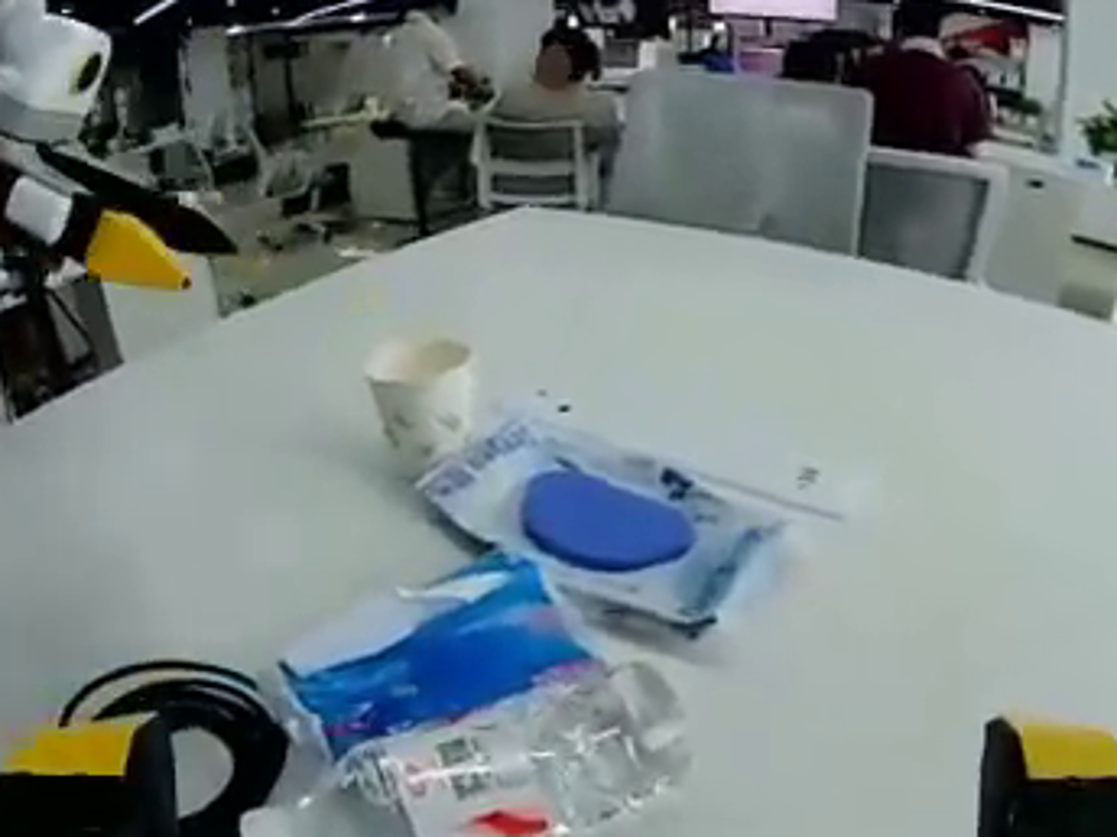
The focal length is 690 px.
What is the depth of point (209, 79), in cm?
470.9
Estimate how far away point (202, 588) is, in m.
0.385
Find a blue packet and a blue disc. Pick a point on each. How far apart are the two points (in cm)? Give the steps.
Blue packet: pixel (462, 640), depth: about 30.6 cm
Blue disc: pixel (602, 527), depth: about 40.9 cm
Difference in the image plane: about 8.0 cm
Depth difference = 40.9 - 30.6 = 10.3 cm
Distance = sqrt(difference in the image plane^2 + depth difference^2) = sqrt(8.0^2 + 10.3^2) = 13.0 cm
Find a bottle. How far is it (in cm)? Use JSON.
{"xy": [426, 802], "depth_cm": 21.4}
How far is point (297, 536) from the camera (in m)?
0.430
